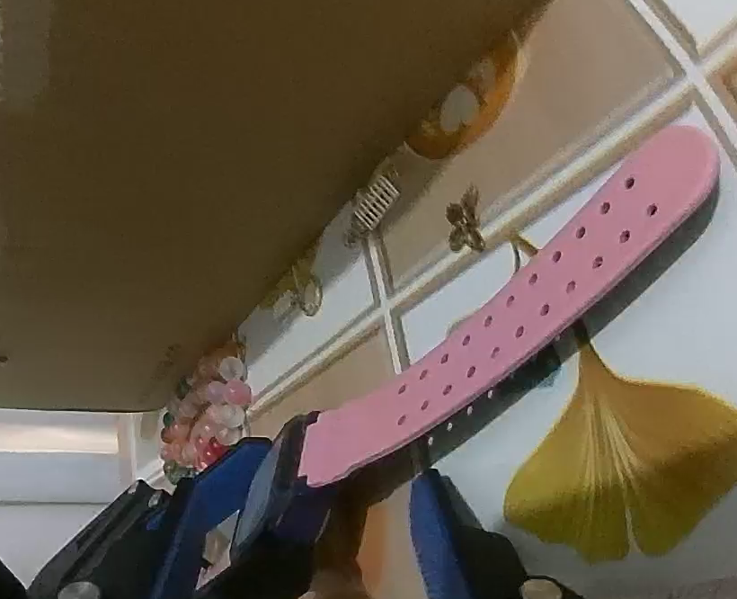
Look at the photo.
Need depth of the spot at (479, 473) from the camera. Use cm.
approximately 11.2 centimetres
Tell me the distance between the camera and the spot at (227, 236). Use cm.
approximately 16.7 centimetres
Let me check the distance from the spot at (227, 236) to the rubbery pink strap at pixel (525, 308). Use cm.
approximately 10.2 centimetres
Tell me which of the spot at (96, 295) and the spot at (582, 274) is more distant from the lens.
the spot at (96, 295)
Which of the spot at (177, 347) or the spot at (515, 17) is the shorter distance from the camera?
the spot at (515, 17)
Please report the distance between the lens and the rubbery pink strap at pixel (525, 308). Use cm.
approximately 9.9 centimetres
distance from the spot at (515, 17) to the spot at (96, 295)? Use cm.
approximately 15.6 centimetres
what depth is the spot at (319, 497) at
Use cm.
approximately 12.5 centimetres
